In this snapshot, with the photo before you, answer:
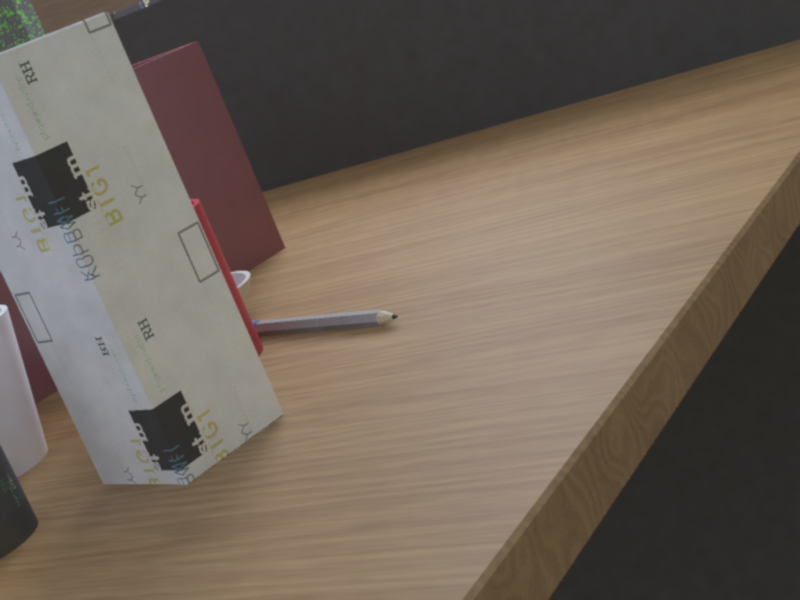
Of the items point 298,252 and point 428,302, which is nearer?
point 428,302

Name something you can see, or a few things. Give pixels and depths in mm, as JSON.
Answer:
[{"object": "pencil", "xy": [324, 322], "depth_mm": 788}]

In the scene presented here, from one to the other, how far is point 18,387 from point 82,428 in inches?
4.04

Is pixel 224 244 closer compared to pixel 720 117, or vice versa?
pixel 720 117

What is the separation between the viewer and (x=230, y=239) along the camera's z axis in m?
1.03

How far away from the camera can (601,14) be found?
1142 millimetres

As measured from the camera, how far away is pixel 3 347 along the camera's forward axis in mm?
747

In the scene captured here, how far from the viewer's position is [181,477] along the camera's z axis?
0.63 m

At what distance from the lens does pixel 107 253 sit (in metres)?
0.61

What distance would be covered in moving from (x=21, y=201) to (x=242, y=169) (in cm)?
44.0

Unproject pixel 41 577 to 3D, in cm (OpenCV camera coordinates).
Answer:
(-15.4, 11.9, 59.4)

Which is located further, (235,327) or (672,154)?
(672,154)

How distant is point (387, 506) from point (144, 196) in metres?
0.20

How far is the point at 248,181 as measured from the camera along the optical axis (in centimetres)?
105.2

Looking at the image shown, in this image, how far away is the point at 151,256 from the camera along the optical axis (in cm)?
63.1

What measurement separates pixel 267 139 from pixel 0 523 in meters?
0.77

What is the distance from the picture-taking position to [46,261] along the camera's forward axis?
624 millimetres

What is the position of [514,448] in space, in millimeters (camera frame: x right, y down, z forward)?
(44, 57, 530)
